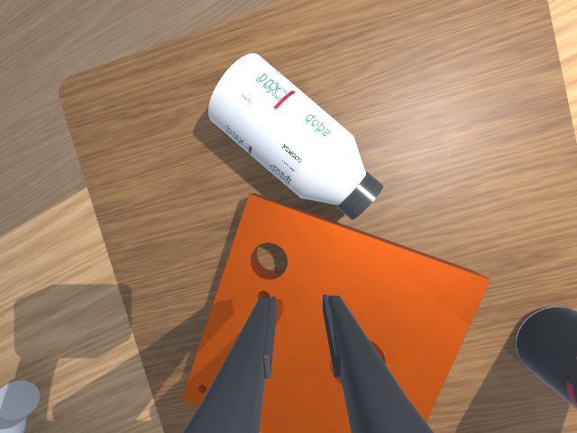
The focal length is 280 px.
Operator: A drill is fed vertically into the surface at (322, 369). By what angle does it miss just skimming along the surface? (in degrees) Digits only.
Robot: 90
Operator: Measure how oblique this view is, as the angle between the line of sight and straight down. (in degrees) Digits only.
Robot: 8
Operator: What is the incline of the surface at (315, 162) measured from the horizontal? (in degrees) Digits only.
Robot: 8
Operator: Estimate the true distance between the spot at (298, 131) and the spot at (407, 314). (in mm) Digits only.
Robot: 140
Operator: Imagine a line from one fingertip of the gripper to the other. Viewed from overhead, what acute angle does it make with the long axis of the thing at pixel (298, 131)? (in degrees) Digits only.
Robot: 43
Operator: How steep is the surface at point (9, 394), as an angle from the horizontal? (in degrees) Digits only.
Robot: 90
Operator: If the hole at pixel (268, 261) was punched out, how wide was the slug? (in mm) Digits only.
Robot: 26
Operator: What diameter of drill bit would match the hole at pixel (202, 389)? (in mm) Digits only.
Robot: 6
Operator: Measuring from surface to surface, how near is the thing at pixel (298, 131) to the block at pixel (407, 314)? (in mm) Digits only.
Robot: 7
